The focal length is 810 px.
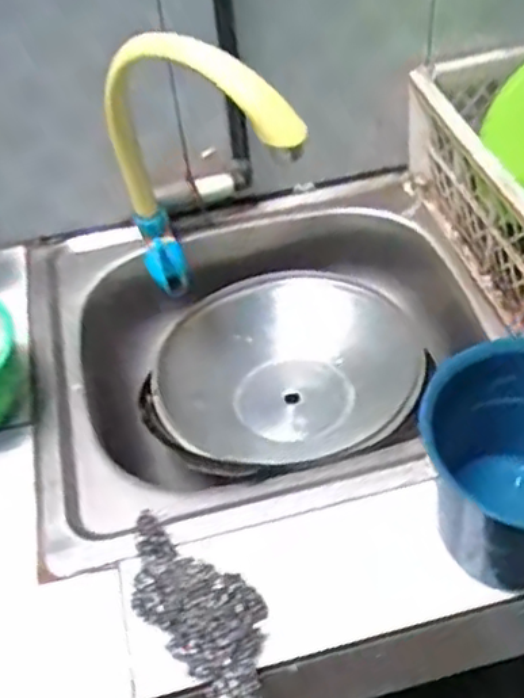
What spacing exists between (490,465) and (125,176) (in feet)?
1.47

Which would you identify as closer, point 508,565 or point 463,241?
point 508,565

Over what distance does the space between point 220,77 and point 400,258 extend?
0.35 m

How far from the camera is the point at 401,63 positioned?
82.0 centimetres

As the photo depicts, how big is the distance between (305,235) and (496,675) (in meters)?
0.90

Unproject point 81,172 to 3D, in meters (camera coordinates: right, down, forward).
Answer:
(-0.168, -0.165, 0.775)

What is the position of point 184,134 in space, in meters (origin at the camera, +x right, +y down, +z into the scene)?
(-0.071, -0.198, 0.762)

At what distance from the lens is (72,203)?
0.80 m

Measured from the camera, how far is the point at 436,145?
79.8 cm

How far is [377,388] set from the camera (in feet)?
2.48

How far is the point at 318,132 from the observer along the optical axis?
839mm

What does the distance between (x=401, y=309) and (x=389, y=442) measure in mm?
206

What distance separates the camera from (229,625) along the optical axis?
0.52 m

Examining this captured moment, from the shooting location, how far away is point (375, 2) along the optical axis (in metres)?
0.78

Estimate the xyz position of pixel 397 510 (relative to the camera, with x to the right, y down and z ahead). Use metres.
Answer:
(0.101, 0.121, 0.599)

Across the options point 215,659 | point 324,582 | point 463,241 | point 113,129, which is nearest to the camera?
point 215,659

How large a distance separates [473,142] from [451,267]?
0.433 feet

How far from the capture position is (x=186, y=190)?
809 millimetres

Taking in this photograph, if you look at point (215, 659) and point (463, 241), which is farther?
point (463, 241)

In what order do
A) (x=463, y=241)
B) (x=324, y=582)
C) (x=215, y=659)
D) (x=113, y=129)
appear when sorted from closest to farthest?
(x=215, y=659) → (x=324, y=582) → (x=113, y=129) → (x=463, y=241)

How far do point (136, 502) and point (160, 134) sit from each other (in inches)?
13.27

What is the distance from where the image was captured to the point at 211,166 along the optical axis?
32.63 inches

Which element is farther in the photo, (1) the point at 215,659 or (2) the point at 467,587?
(2) the point at 467,587
